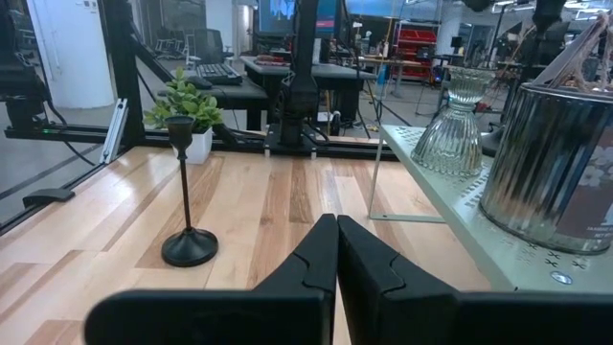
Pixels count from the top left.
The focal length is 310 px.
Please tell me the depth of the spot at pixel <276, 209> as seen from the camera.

I'd say 50.6 centimeters.

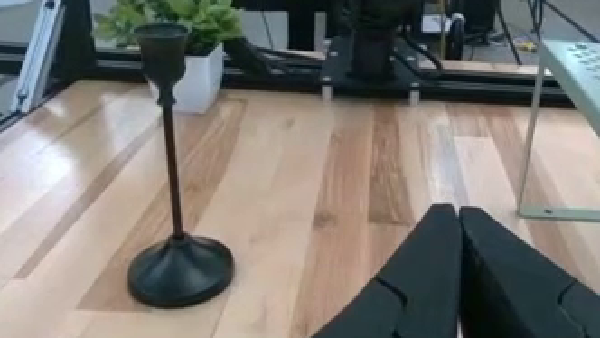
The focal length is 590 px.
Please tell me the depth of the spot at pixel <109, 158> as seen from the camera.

I'd say 58.1 centimeters.

